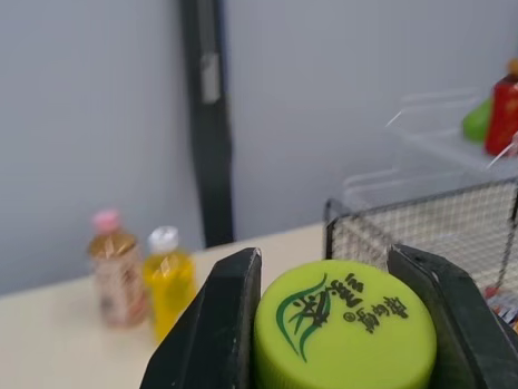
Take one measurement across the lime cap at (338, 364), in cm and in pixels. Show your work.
Physical span ~ 2.8 cm
Edge pixels: (255, 364), (432, 364)
Span in pixels = 432 - 255 = 177 px
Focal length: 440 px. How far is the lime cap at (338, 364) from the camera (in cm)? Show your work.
Depth = focal length * physical span / span in pixels = 440 * 2.8 / 177 = 7.0 cm
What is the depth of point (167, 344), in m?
0.068
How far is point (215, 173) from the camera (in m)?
0.835
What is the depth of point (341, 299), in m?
0.079
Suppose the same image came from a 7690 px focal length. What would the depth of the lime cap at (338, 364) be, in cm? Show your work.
Depth = focal length * physical span / span in pixels = 7690 * 2.8 / 177 = 121.6 cm
